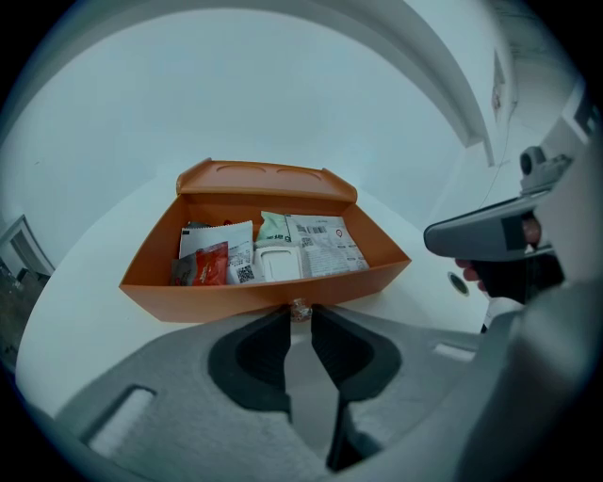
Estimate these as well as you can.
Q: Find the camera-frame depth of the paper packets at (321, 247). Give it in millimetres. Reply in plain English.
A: I'd say 165 mm.
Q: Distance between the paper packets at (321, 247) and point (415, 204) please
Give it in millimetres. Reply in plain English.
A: Around 408 mm.
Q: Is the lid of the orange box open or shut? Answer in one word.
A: Open
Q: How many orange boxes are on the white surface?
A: Just one
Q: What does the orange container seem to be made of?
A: Plastic or cardboard
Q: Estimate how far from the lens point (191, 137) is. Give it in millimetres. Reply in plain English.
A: About 295 mm.
